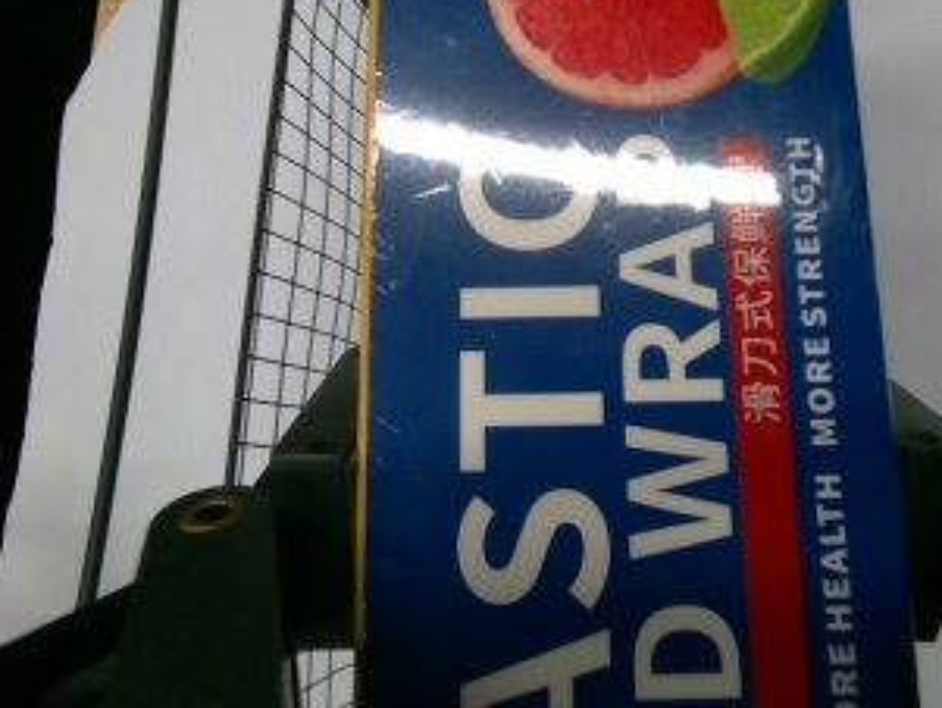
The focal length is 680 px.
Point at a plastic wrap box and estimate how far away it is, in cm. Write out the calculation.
Position in the image: (608, 346)
Edges: (370, 332), (877, 332)
Size in the image = 877 - 370 = 507 px
True size: about 4.4 cm
Distance = focal length * true size / size in the image = 680 * 4.4 / 507 = 5.9 cm
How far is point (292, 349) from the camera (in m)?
0.287
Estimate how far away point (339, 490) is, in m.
0.060
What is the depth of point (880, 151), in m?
0.216
